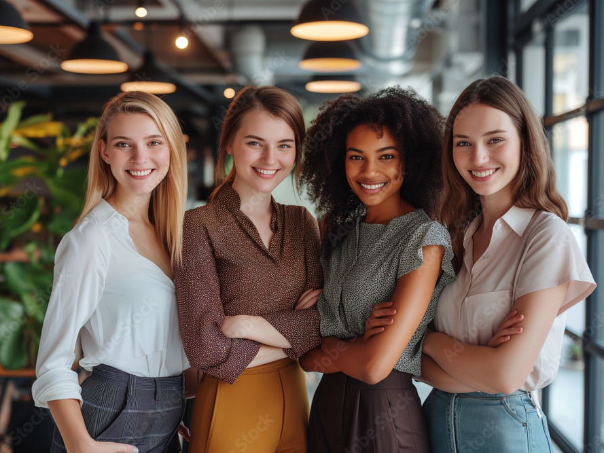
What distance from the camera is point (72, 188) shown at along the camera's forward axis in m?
3.16

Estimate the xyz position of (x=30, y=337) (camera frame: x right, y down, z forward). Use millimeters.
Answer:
(-1568, 640, 3138)

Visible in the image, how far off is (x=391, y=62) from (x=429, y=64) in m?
2.65

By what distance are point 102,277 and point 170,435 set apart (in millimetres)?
518

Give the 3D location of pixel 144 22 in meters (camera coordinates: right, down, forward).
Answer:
(-1.54, -2.00, 5.34)

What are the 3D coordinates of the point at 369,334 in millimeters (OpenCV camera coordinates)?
(187, 297, 1512)

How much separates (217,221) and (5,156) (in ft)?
7.27

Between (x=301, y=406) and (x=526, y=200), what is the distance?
35.7 inches

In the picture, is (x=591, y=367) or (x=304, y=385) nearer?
(x=304, y=385)

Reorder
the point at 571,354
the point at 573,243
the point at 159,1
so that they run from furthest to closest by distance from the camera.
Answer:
the point at 159,1 > the point at 571,354 > the point at 573,243

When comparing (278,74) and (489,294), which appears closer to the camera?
(489,294)

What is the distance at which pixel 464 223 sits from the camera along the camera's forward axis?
172 cm

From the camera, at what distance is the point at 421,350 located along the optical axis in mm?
1626

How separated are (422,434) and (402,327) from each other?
346 mm

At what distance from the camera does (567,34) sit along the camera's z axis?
2.65 m

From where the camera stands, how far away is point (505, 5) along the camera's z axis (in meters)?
3.43

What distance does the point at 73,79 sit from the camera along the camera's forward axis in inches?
339

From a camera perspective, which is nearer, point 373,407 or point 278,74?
point 373,407

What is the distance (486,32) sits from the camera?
350cm

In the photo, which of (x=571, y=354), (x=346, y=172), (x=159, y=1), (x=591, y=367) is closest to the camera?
(x=346, y=172)

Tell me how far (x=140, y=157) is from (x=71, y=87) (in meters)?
7.52

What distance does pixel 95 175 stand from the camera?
5.41ft

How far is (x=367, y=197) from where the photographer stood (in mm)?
1650
